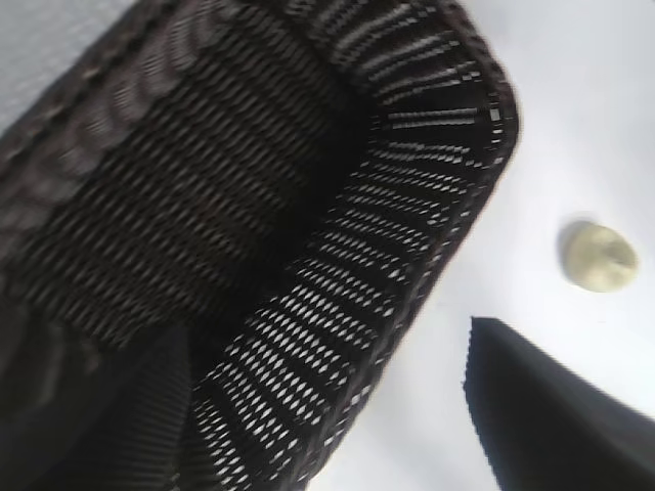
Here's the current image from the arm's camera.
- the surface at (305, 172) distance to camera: 34.9cm.
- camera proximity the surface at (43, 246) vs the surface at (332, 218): The surface at (43, 246).
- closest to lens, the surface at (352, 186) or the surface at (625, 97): The surface at (352, 186).
